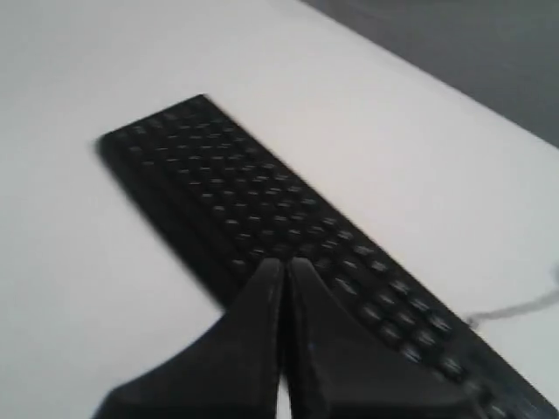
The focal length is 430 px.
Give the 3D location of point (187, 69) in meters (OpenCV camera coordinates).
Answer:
(-0.122, -0.164, 0.577)

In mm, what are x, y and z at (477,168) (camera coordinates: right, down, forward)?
(235, -28, 513)

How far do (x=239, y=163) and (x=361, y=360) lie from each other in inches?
15.07

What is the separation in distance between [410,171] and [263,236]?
0.21m

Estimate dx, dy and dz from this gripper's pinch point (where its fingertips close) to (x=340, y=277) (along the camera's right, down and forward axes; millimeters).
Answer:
(50, 38, 244)

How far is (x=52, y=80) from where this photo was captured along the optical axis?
52.6 cm

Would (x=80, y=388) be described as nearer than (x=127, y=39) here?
Yes

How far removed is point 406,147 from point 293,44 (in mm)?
254

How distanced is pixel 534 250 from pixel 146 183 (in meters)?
0.39

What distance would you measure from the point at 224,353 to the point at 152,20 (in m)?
0.68

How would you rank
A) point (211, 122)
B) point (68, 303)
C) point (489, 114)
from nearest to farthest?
point (68, 303), point (211, 122), point (489, 114)

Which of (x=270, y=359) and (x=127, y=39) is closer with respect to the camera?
(x=270, y=359)

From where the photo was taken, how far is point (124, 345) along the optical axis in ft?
1.07

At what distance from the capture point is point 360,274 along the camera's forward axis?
0.37m

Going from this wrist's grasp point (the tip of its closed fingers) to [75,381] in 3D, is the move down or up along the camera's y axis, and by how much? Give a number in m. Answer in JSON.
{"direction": "down", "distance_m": 0.100}

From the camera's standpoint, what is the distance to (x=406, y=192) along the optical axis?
0.47 metres

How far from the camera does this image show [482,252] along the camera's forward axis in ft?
1.41

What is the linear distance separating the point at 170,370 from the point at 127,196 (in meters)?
0.38

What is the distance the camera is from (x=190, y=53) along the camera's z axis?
60.5 centimetres

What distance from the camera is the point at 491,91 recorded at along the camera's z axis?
584mm

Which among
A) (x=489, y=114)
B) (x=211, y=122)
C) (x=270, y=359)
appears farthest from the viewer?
(x=489, y=114)

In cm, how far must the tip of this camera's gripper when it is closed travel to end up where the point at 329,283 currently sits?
24.7

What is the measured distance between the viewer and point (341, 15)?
0.71m

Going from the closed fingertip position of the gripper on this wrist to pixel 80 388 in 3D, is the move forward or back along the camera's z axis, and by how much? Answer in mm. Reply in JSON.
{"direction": "forward", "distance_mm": 184}

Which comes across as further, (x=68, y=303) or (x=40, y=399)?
(x=68, y=303)

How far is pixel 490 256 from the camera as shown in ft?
1.40

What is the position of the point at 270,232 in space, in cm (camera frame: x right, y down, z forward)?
(-0.8, 3.6, 38.8)
